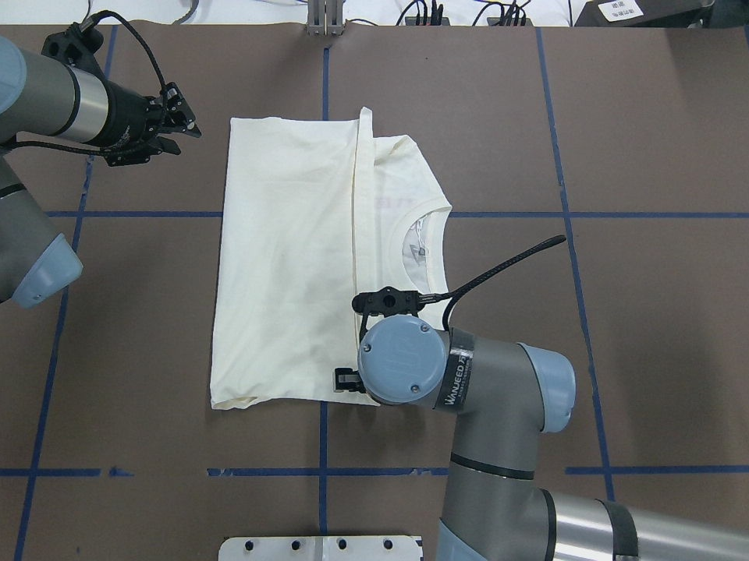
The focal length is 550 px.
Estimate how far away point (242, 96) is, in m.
0.983
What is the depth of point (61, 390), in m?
0.793
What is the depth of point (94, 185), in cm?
91.3
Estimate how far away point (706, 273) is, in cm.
86.9
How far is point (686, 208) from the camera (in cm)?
90.9
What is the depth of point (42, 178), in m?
0.919
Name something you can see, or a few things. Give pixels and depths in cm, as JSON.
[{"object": "grey aluminium frame post", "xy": [324, 17], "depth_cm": 99.1}]
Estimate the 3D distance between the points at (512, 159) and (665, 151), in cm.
27.0
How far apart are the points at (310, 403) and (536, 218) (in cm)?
47.4
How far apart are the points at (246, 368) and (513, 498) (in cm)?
42.7
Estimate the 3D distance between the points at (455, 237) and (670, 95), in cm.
50.1
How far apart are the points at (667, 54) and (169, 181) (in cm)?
94.6
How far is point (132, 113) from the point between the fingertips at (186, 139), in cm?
15.6
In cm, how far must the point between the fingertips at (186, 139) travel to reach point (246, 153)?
17.0
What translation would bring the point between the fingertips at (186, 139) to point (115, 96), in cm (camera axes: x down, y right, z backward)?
-0.2, -3.0, 17.1
